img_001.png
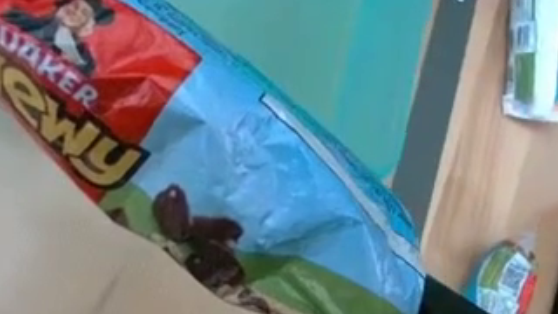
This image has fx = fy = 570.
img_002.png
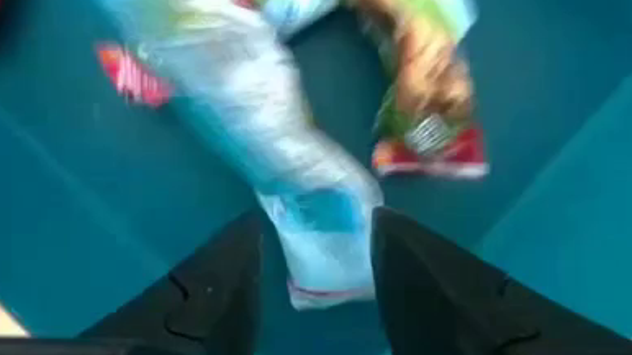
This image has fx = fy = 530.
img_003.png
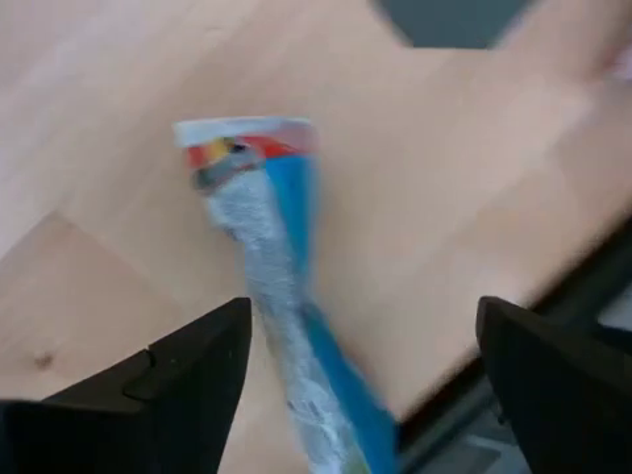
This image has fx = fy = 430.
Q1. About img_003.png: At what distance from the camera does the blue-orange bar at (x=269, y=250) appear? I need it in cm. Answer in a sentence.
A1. Its depth is about 11.0 cm.

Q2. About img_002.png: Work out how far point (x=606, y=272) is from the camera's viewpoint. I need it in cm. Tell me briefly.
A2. Looks like 13.2 cm.

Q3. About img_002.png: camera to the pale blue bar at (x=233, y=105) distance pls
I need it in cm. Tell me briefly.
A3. Looks like 13.2 cm.

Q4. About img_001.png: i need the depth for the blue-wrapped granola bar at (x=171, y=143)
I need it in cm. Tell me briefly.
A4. Looks like 8.6 cm.

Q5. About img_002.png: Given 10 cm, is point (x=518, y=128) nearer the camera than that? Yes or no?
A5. no

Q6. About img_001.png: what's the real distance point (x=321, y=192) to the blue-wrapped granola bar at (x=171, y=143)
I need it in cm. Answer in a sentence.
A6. It's about 2.4 cm.

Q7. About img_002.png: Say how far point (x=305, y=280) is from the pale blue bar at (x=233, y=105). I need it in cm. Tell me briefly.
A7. About 5.3 cm.

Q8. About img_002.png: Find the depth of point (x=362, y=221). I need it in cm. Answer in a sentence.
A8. I'd estimate 14.5 cm.

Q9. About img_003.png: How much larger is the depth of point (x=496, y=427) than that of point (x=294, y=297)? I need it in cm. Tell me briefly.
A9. Roughly 7.2 cm farther from the camera.

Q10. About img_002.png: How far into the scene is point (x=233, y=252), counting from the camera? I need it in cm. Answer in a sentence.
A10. I'd say 8.4 cm.

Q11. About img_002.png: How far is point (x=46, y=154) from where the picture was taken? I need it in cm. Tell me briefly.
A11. 16.2 cm.

